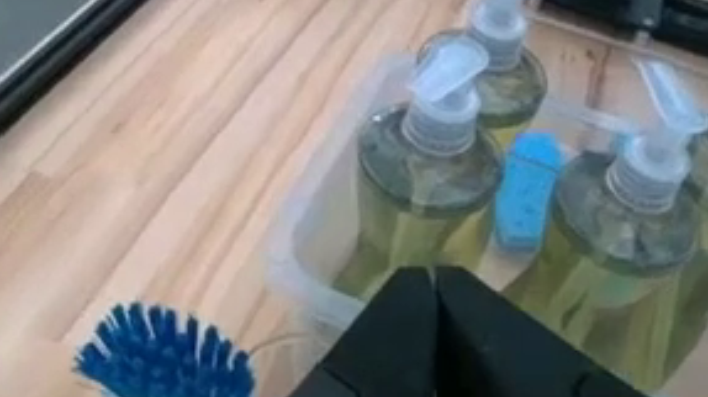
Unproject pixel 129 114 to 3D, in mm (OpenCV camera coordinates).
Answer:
(-167, -63, 596)

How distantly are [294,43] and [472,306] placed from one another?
24.11 inches

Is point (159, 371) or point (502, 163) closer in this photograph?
point (159, 371)

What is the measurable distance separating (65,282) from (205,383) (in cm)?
22.6

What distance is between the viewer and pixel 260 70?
25.71 inches

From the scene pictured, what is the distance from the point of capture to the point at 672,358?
0.423m

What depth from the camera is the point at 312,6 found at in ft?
2.366

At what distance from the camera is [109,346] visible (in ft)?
1.000

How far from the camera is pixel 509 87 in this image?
35.6 centimetres

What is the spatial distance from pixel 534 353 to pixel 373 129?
256mm

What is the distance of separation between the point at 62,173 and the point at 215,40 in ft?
0.609

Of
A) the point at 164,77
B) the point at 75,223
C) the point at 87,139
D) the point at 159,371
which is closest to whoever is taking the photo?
the point at 159,371

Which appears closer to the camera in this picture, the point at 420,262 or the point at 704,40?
the point at 420,262

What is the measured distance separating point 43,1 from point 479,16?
191.8 centimetres

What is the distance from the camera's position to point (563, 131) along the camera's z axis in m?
0.652

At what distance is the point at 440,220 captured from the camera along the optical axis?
317 millimetres

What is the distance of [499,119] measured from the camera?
0.356m

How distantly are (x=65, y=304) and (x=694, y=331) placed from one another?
357 millimetres

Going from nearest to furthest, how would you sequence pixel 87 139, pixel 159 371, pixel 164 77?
pixel 159 371 → pixel 87 139 → pixel 164 77

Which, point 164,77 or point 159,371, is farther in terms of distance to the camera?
point 164,77

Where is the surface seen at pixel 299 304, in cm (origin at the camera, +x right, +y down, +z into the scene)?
(-2.3, 4.4, 33.7)

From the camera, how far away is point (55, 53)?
2.004 feet

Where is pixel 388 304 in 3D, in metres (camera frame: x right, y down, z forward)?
(0.004, 0.012, 0.092)
